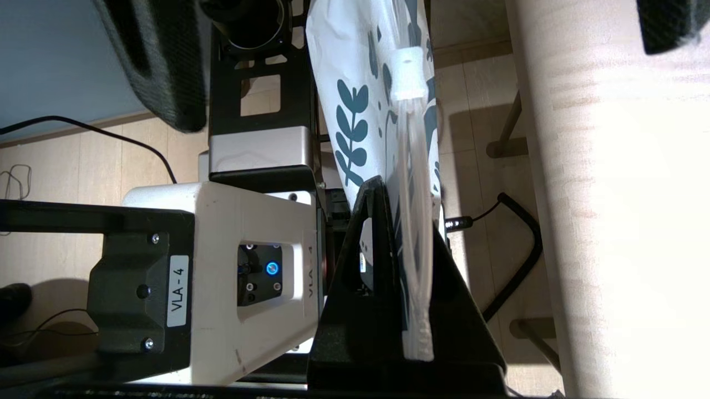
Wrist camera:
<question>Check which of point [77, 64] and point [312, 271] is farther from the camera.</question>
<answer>point [77, 64]</answer>
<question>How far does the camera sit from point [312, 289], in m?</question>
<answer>0.436</answer>
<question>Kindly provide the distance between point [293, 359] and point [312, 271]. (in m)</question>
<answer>0.110</answer>
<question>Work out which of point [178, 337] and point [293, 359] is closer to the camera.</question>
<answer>point [178, 337]</answer>
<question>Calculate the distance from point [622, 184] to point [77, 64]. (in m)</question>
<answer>1.305</answer>
